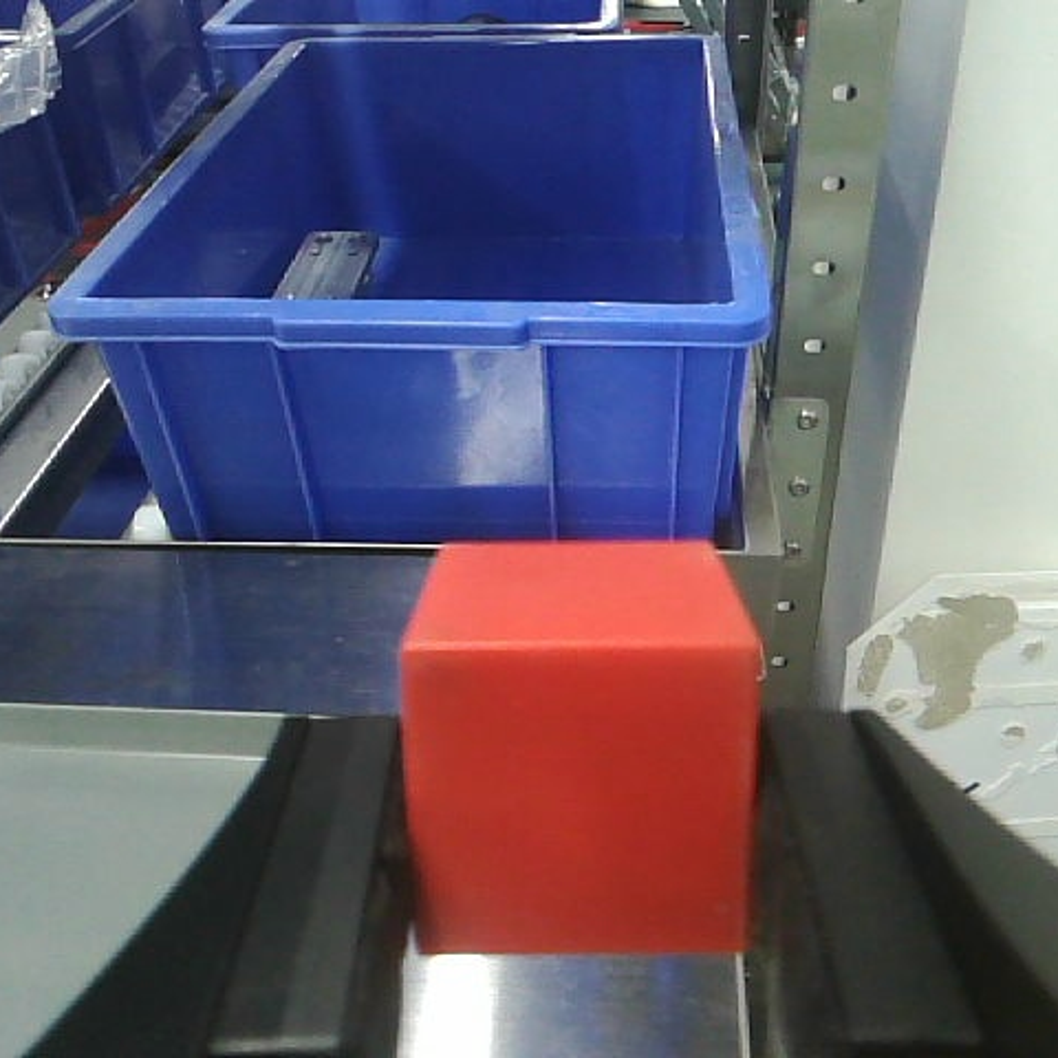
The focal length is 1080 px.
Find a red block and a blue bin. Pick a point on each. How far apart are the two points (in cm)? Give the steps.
Red block: at (580, 677), depth ≈ 10.4 cm
Blue bin: at (530, 373), depth ≈ 54.4 cm
Gap in the image plane ≈ 8.1 cm
Depth gap = 54.4 − 10.4 = 44.0 cm
Distance = √(gap in the image plane² + depth gap²) = √(8.1² + 44.0²) = 44.7 cm
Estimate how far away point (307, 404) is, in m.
0.560
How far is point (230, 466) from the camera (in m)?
0.587
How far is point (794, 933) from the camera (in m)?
0.088
